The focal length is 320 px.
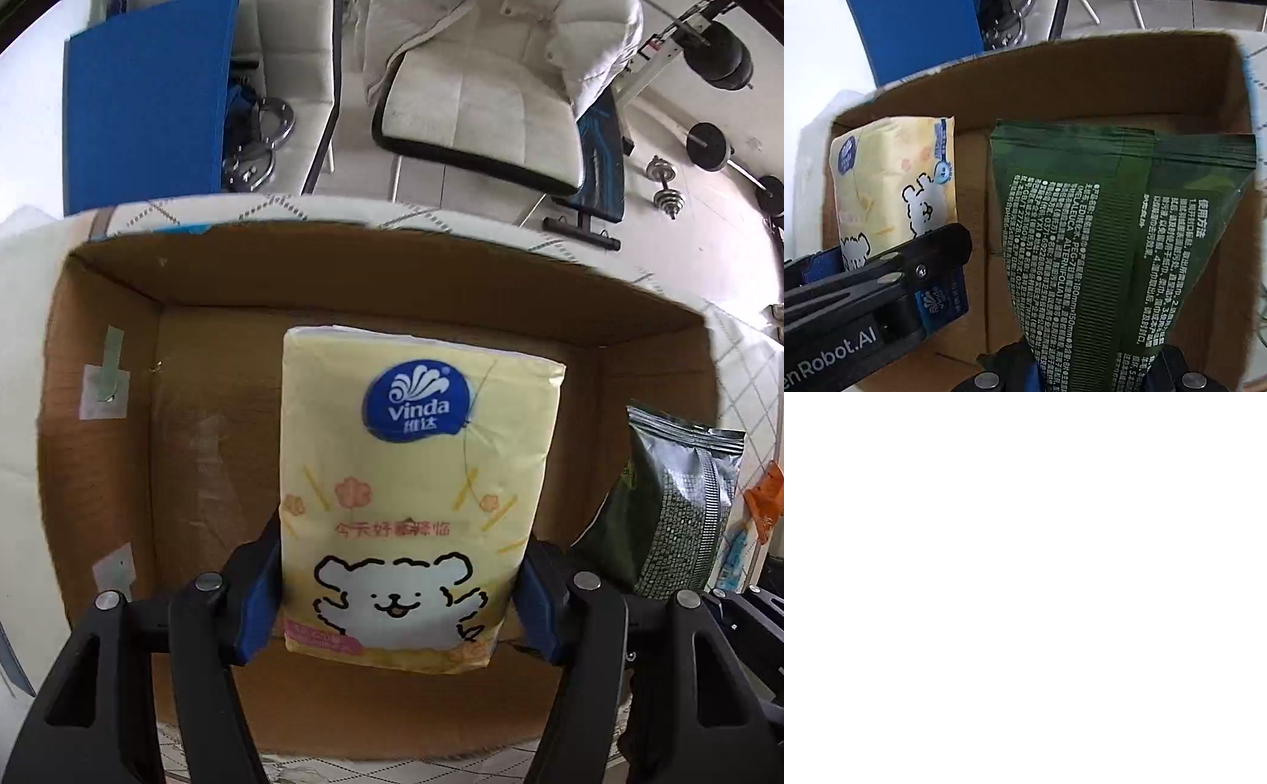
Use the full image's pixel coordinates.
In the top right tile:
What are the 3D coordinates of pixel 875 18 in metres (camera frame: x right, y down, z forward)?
(-0.381, -0.429, 0.637)

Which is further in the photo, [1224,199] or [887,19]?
[887,19]

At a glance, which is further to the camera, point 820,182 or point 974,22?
point 974,22

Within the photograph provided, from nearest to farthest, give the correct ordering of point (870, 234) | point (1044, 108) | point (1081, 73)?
point (870, 234) < point (1081, 73) < point (1044, 108)

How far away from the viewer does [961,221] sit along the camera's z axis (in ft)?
1.043

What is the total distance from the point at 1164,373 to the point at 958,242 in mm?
100

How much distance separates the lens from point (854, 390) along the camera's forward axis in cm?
44.6

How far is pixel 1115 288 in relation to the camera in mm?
77

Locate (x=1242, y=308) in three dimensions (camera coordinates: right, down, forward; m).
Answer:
(0.097, 0.050, 0.116)

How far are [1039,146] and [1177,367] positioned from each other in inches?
2.93

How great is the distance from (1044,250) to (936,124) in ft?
0.251

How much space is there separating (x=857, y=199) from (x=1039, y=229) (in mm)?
94

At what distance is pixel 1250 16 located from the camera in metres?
0.786

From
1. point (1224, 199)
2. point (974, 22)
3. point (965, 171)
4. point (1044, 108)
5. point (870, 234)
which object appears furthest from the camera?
point (974, 22)

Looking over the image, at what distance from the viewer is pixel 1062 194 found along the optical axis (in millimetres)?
83

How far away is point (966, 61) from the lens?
0.187 m

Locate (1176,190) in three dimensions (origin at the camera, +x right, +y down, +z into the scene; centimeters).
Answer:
(3.7, -0.2, 7.4)

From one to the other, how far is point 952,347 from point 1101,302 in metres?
0.288

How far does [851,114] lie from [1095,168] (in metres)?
0.268

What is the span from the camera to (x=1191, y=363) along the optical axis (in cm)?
20.0

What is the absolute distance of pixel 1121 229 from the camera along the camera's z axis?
0.252 feet

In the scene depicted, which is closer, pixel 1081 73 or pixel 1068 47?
pixel 1068 47

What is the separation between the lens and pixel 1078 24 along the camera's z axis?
42.29 inches
